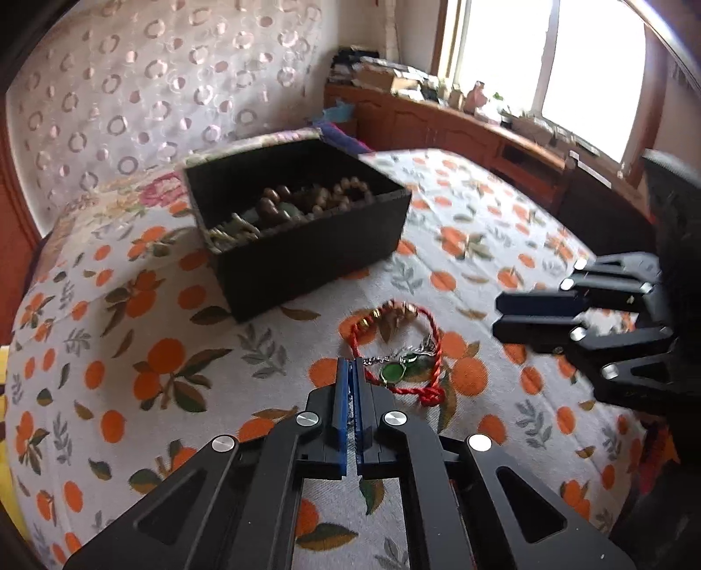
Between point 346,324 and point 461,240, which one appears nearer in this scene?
point 346,324

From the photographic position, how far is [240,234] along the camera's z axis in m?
0.184

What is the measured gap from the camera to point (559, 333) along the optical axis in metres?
0.105

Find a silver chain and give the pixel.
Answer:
(377, 361)

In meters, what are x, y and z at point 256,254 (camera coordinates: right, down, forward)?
(-0.044, -0.021, 0.123)

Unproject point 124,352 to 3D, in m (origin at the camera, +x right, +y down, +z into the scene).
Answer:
(-0.145, 0.035, 0.126)

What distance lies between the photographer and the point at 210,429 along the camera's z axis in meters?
0.110

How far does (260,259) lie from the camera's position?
0.126 meters

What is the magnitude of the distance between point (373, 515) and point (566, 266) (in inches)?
12.06

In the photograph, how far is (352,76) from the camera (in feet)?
4.890

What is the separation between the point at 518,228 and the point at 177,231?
35.7cm

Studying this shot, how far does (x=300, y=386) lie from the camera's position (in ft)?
0.434

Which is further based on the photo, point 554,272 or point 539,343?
point 554,272

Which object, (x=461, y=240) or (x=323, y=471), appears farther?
(x=461, y=240)

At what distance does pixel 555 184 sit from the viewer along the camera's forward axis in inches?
33.72

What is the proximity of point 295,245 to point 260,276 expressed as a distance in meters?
0.024

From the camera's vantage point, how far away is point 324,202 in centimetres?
19.0

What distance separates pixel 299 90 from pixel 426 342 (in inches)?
85.71
